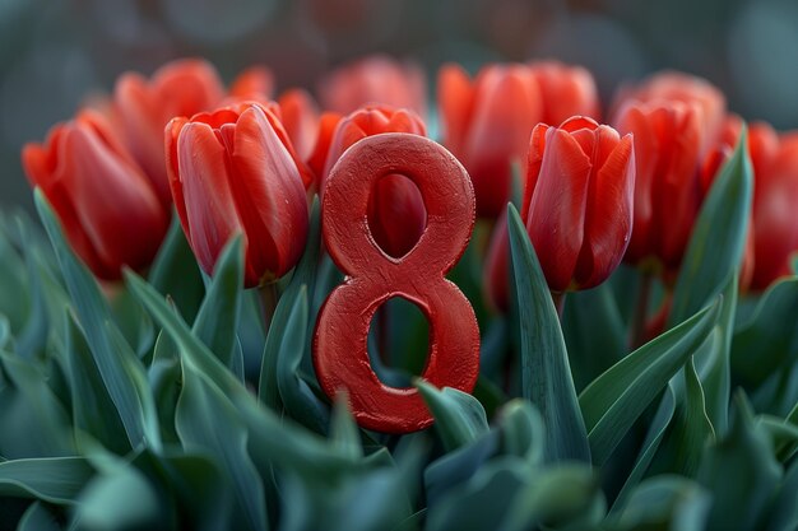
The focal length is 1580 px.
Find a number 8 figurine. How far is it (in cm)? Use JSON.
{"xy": [395, 280], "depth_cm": 56.6}
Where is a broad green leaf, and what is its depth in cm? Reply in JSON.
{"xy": [103, 339], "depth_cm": 56.5}
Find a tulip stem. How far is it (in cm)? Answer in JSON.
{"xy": [641, 310], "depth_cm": 66.0}
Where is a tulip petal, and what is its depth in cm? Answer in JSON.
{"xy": [268, 196], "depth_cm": 54.9}
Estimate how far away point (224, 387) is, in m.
0.53
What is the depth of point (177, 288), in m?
0.65
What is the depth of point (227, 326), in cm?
55.7
